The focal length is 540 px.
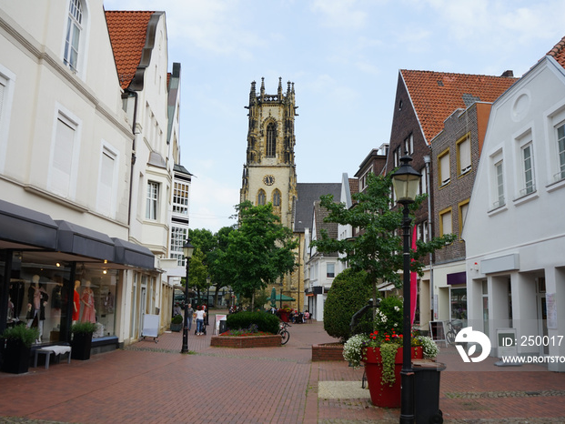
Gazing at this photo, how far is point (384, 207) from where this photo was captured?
15.6 metres

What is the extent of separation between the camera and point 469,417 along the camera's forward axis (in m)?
8.39

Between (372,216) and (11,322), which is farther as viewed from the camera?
(372,216)

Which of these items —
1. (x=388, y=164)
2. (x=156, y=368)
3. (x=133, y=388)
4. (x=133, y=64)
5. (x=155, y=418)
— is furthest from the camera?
(x=388, y=164)

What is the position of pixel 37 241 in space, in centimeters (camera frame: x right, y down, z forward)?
(-527, 64, 1166)

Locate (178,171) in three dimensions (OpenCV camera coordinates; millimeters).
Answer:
(-6740, -2634, 35015)

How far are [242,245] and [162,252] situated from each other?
7.75 m

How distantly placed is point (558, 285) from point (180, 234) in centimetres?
2750

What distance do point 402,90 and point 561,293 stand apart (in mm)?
19576

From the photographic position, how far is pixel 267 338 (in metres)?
23.1

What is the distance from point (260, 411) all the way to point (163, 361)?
320 inches

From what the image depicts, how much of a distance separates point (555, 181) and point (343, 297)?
780cm

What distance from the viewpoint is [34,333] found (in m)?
12.2

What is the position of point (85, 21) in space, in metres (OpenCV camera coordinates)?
(-5.74, -5.57, 15.78)

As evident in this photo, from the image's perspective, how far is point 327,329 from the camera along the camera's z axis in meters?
18.9

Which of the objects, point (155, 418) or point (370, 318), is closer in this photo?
point (155, 418)

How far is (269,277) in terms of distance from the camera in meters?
31.4

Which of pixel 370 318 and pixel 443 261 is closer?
pixel 370 318

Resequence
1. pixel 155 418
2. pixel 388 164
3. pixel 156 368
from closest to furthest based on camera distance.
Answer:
pixel 155 418 < pixel 156 368 < pixel 388 164

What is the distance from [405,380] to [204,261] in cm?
6684

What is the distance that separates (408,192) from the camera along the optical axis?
8587mm

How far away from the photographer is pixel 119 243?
676 inches

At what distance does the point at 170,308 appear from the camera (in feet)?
137
